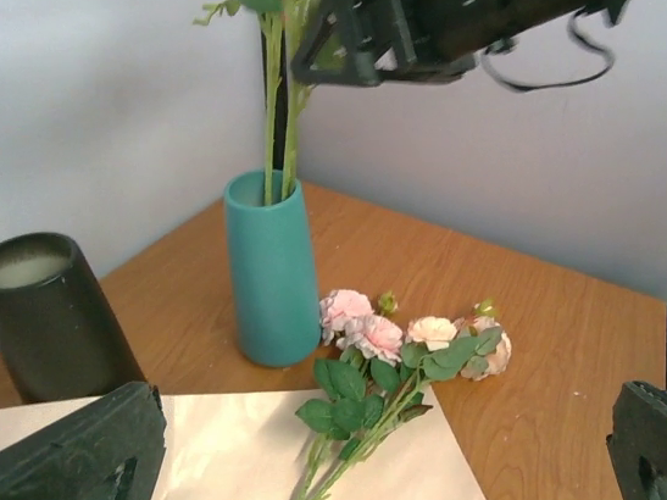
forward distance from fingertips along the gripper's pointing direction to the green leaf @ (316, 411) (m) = 0.254
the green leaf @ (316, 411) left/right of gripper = left
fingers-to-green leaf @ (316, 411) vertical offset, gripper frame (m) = 0.254 down
